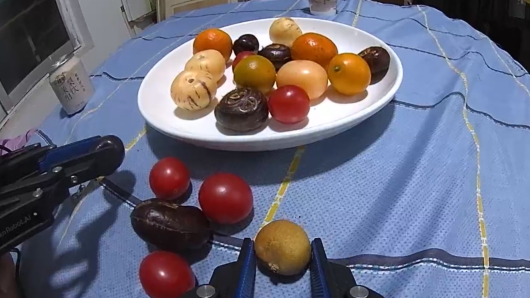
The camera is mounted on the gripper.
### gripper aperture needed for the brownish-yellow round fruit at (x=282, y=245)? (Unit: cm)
Around 2.7 centimeters across.

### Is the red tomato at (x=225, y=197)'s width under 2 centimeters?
no

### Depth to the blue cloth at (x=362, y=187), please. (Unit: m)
About 0.154 meters from the camera.

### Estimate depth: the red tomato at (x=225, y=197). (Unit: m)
I'd estimate 0.129 meters.

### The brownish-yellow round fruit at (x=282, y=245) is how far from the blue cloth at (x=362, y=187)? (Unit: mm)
Looks like 72 millimeters.

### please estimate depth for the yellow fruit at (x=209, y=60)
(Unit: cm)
Close to 20.9 centimeters.

